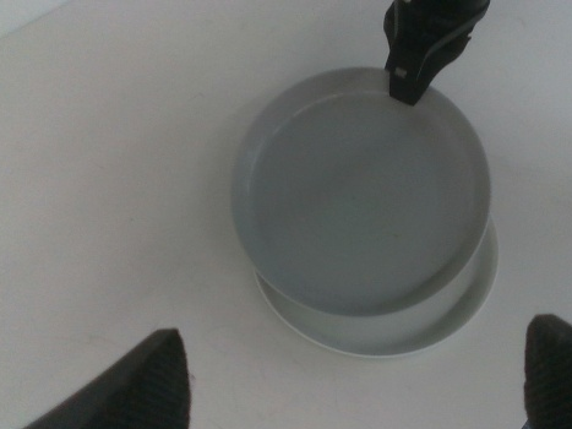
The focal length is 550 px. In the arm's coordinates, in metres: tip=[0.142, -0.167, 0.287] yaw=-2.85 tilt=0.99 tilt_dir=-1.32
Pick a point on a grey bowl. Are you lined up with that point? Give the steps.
Grey bowl: pixel (361, 190)
Spot straight below the gripper: below the image
Error right in the image ~ 0.023 m
Error up in the image ~ 0.219 m
Image right, in the arm's axes = (cos(yaw), sin(yaw)) = (cos(-2.85), sin(-2.85)) = (-0.958, -0.287)
Image up, in the arm's axes = (-sin(yaw), cos(yaw)) = (0.287, -0.958)
Move = error right * image right + error up * image up = 0.023 * (-0.958, -0.287) + 0.219 * (0.287, -0.958) = (0.041, -0.216) m
New position = tip + move = (0.142, -0.167) + (0.041, -0.216) = (0.183, -0.383) m
Distance to move = sqrt(0.041**2 + (-0.216)**2) = 0.220 m
Lined up (within 0.02 m)? 0.220 >= 0.02, so no
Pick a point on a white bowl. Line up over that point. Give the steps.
White bowl: pixel (442, 330)
Spot straight below the gripper: below the image
Error right in the image ~ 0.076 m
Error up in the image ~ 0.117 m
Image right, in the arm's axes = (cos(yaw), sin(yaw)) = (cos(-2.85), sin(-2.85)) = (-0.958, -0.287)
Image up, in the arm's axes = (-sin(yaw), cos(yaw)) = (0.287, -0.958)
Move = error right * image right + error up * image up = 0.076 * (-0.958, -0.287) + 0.117 * (0.287, -0.958) = (-0.039, -0.134) m
New position = tip + move = (0.142, -0.167) + (-0.039, -0.134) = (0.103, -0.301) m
Distance to move = sqrt((-0.039)**2 + (-0.134)**2) = 0.140 m
Lined up already (within 0.02 m)? 0.140 >= 0.02, so no
